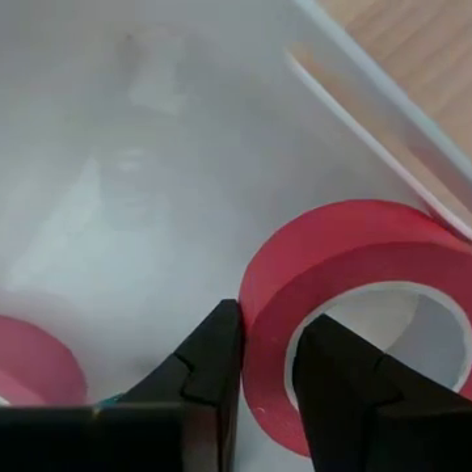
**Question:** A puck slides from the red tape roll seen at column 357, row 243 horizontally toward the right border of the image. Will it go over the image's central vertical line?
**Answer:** no

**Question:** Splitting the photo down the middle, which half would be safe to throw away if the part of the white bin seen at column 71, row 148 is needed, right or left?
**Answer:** right

